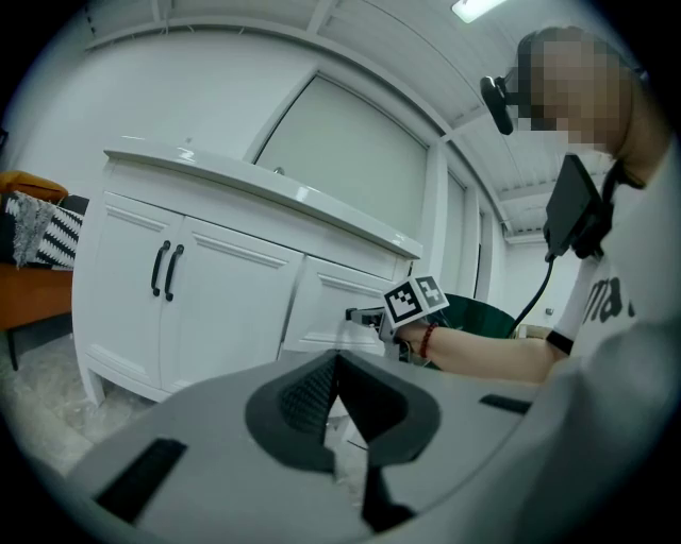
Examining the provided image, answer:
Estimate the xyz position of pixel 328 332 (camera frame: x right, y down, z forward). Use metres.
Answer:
(-0.031, 0.163, 0.419)

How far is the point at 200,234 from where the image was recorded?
0.915 ft

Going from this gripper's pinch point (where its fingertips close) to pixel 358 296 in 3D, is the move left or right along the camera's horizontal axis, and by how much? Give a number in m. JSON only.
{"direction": "right", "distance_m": 0.044}

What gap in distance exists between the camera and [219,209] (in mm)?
294

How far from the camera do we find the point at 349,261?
43.8 centimetres

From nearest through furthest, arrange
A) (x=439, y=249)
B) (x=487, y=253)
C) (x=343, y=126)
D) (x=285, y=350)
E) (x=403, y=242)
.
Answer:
1. (x=285, y=350)
2. (x=403, y=242)
3. (x=343, y=126)
4. (x=439, y=249)
5. (x=487, y=253)

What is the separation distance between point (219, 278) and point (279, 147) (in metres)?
1.101

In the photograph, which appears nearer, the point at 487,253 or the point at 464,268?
the point at 464,268

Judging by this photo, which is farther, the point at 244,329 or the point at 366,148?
the point at 366,148

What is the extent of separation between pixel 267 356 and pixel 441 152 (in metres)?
2.494

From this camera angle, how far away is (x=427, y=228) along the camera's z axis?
1.474 meters

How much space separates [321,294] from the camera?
40.7cm

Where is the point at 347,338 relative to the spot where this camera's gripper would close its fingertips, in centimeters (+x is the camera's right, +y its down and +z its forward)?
(1.4, 14.0, 33.5)

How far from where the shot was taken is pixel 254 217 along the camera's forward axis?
0.329m

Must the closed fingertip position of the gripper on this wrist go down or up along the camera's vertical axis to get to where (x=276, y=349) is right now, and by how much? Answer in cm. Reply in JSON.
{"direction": "down", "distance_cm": 13.8}

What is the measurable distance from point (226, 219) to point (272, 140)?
1033mm

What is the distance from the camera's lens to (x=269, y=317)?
1.158 ft

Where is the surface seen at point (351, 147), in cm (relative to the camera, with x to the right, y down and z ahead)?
(10.1, -106.6, 116.5)

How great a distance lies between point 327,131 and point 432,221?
4.170 feet

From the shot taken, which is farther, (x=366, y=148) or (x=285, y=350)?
(x=366, y=148)

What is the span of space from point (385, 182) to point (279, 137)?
96.2 centimetres

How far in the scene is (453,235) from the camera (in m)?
1.859

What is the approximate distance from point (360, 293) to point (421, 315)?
250 millimetres

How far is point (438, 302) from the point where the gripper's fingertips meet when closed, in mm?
190

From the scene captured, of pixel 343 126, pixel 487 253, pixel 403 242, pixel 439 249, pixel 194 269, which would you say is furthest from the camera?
pixel 487 253

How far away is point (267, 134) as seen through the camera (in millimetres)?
850

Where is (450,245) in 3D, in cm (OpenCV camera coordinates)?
(142.5, -33.6, 182.0)
